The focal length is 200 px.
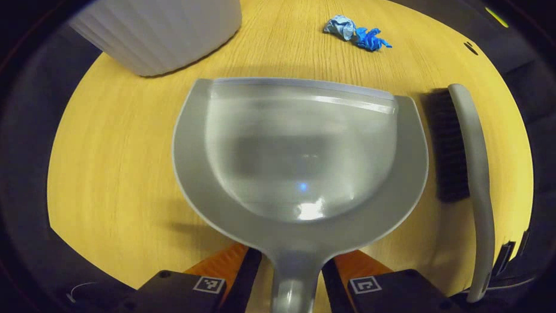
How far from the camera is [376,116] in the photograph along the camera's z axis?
0.516 feet

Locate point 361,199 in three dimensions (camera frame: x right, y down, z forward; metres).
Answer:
(0.067, 0.039, 0.141)

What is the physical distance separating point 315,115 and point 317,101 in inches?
0.57

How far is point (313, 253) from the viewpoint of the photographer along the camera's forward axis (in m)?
0.098

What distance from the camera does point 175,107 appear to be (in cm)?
18.3

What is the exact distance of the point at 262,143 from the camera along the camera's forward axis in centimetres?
16.0

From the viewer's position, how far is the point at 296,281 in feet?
0.285

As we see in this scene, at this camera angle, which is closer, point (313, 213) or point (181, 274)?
point (181, 274)

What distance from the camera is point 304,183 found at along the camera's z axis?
15.1 cm

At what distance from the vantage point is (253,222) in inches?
5.17

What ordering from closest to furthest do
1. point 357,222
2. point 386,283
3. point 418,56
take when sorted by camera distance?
1. point 386,283
2. point 357,222
3. point 418,56

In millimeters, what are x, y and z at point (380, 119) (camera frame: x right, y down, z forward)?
(93, -40, 156)

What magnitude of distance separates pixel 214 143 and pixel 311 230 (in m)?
0.113

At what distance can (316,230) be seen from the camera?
12.3 centimetres

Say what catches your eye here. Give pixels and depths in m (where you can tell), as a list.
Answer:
- trash (356, 33): 0.179 m
- yellow wooden desktop (112, 163)
- ribbed pale garbage bin (166, 6)
- small broom (468, 175)
- dustpan (299, 155): 0.157 m

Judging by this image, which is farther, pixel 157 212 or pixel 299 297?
pixel 157 212

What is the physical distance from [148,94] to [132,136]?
0.209 feet

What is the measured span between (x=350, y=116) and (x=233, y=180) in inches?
4.68
